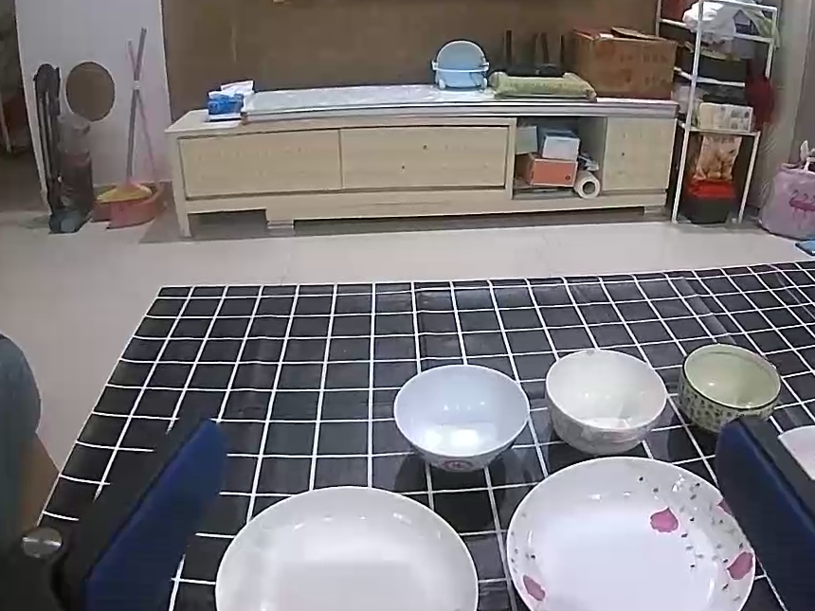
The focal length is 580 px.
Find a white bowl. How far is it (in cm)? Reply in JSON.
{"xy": [456, 412], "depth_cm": 51.2}
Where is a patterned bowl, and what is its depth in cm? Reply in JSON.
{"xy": [724, 382], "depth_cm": 53.8}
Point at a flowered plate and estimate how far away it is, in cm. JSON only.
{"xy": [624, 553], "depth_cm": 39.2}
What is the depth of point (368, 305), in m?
0.713
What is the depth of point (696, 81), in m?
1.847
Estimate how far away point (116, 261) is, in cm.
166.1
